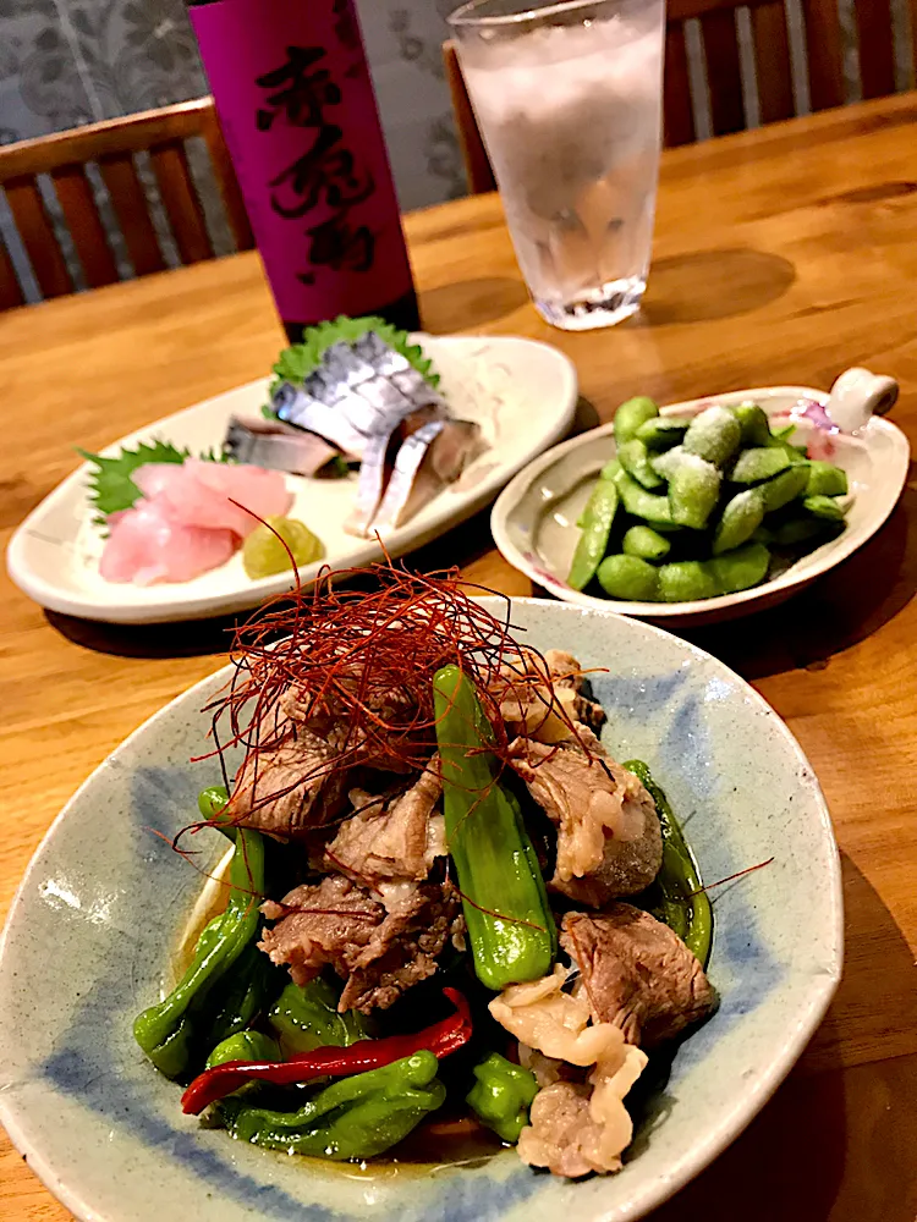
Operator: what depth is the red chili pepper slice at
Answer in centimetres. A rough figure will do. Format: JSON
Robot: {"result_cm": 34}
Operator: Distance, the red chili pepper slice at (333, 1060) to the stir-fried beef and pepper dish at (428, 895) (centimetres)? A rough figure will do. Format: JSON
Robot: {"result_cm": 4}
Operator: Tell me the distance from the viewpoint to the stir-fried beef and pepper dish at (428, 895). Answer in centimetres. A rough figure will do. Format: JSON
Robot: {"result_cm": 35}
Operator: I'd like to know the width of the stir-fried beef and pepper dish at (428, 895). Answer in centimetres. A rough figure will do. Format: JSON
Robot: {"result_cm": 13}
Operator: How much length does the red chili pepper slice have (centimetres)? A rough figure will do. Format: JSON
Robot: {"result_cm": 6}
